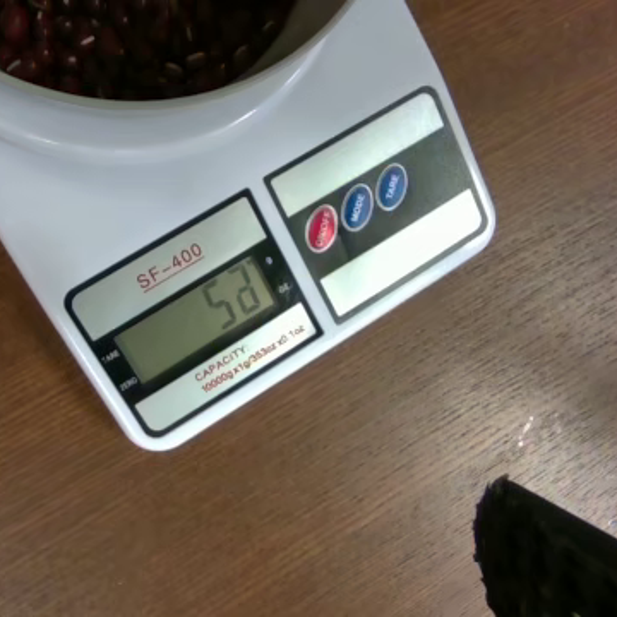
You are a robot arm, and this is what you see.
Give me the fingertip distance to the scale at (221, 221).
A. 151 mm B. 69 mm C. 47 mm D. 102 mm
D

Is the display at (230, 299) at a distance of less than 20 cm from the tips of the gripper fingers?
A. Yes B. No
A

